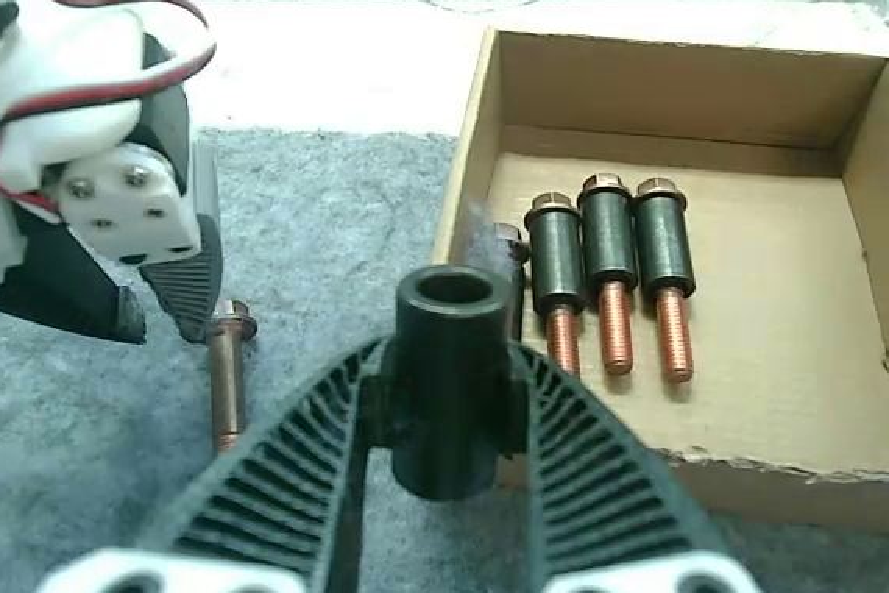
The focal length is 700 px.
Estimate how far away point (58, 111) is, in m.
0.125
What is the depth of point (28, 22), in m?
0.130
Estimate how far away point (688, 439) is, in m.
0.219
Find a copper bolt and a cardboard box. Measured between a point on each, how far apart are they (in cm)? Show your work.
Copper bolt: at (674, 333), depth ≈ 22.9 cm
Cardboard box: at (822, 409), depth ≈ 22.4 cm
Offset in the image plane ≈ 5.1 cm
Depth offset = 22.9 − 22.4 = 0.5 cm
Total distance = √(offset in the image plane² + depth offset²) = √(5.1² + 0.5²) = 5.1 cm
